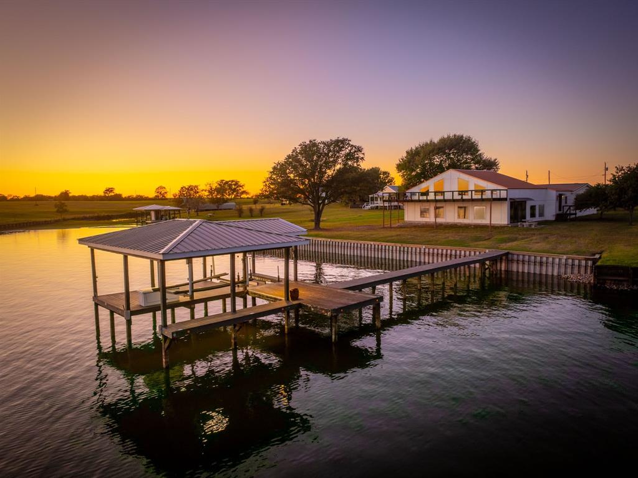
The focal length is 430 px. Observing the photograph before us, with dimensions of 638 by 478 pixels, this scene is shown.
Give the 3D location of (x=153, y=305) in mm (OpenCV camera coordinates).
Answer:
(-7930, 3189, 20462)

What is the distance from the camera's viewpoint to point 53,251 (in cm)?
5519

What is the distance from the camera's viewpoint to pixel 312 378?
16.5 metres

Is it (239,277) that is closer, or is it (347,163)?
(239,277)

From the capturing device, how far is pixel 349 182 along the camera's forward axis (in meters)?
68.5

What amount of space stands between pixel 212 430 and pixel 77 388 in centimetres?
639

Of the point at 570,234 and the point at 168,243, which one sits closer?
the point at 168,243

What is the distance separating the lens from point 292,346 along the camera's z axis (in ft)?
65.8

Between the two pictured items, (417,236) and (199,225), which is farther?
(417,236)

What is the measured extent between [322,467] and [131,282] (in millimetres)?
30963

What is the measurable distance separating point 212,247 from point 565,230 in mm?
46983

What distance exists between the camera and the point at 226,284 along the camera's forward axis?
82.0ft

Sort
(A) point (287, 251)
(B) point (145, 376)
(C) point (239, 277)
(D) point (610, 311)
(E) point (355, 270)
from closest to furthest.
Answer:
(B) point (145, 376), (A) point (287, 251), (D) point (610, 311), (C) point (239, 277), (E) point (355, 270)

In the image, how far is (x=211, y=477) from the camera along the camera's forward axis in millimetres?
10638

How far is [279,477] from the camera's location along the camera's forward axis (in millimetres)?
10624

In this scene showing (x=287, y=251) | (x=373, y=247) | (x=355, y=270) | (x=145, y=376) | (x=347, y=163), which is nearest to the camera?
(x=145, y=376)

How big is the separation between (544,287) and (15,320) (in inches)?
1368

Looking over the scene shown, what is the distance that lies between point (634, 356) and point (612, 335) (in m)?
2.80

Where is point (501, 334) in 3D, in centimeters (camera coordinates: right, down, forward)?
(893, 471, 2102)

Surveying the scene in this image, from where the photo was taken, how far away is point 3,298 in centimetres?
3003

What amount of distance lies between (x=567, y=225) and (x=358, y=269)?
3310 cm

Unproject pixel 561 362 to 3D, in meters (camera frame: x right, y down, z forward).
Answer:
(9.83, 5.00, 17.37)

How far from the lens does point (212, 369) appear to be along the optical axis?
1739cm
